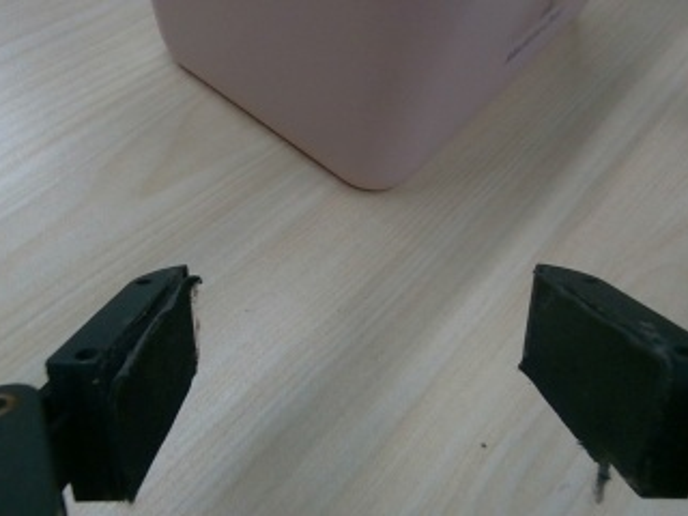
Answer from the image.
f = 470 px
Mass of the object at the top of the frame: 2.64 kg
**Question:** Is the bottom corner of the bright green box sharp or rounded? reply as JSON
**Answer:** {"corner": "rounded", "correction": "the box is a dull pink, not bright green"}

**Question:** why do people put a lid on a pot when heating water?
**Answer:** A lid traps heat and steam, so the water boils sooner.

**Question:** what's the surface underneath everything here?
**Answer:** A light tabletop or floor with a wood-grain pattern is underneath.

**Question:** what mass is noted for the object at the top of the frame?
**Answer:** 2.64 kg

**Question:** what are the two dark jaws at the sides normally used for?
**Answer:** They are normally used for gripping and holding objects.

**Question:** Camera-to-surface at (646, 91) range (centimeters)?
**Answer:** It's about 25.6 cm away.

